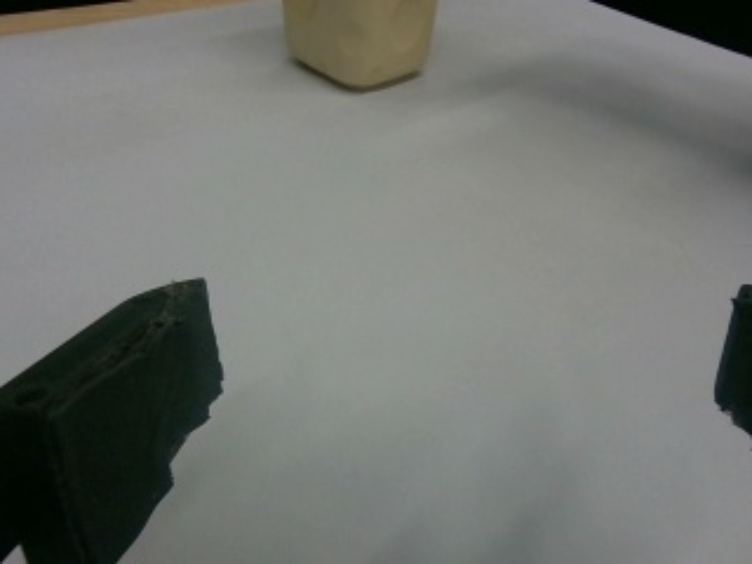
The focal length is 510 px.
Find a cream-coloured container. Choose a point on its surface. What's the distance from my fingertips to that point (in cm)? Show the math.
Where the fingertips would meet: pixel (461, 316), depth ≈ 11.4 cm
Cream-coloured container: pixel (360, 41), depth ≈ 31.2 cm
Forward = object depth - fingertip depth = 31.2 - 11.4 = 19.8 cm
Right of the fingertips ≈ -4.5 cm
Down from the fingertips ≈ -15.5 cm
Straight-line distance = √(forward² + right² + down²) = √(19.8² + (-4.5)² + (-15.5)²) = 25.5 cm
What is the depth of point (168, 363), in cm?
7.3
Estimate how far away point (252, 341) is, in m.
0.183
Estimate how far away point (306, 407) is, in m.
0.168
